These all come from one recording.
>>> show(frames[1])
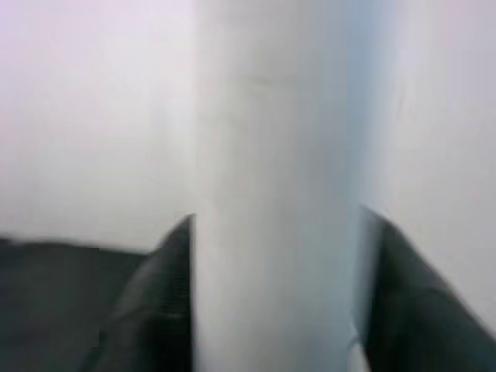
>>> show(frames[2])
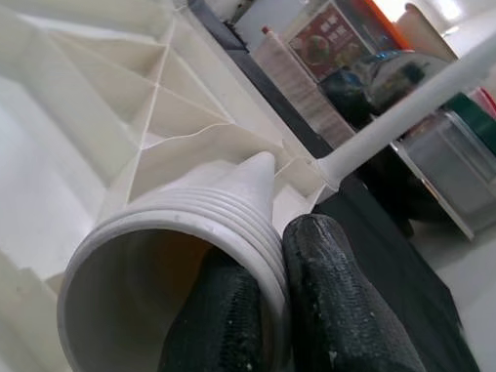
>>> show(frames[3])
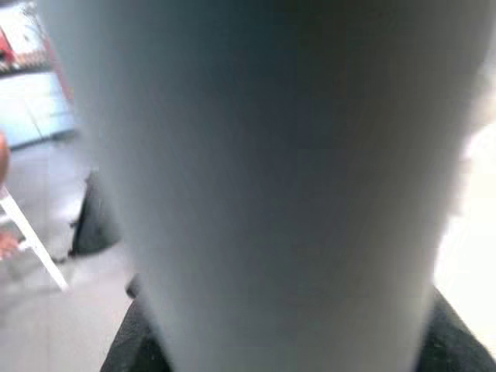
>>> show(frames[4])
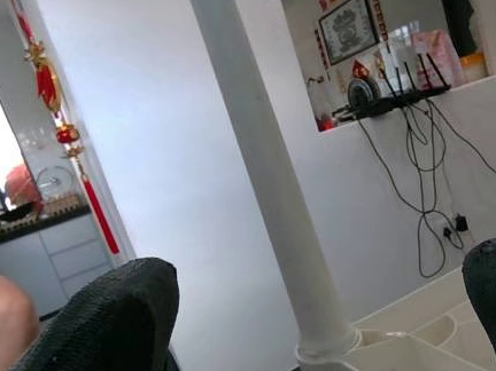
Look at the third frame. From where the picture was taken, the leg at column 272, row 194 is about 4.6 cm away.
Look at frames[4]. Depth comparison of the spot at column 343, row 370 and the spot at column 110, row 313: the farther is the spot at column 343, row 370.
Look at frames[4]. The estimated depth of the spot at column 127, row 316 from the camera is 7.7 cm.
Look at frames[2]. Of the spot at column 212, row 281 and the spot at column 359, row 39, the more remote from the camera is the spot at column 359, row 39.
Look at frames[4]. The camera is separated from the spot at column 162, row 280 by 9.3 cm.
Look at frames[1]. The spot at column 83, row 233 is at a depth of 81.8 cm.
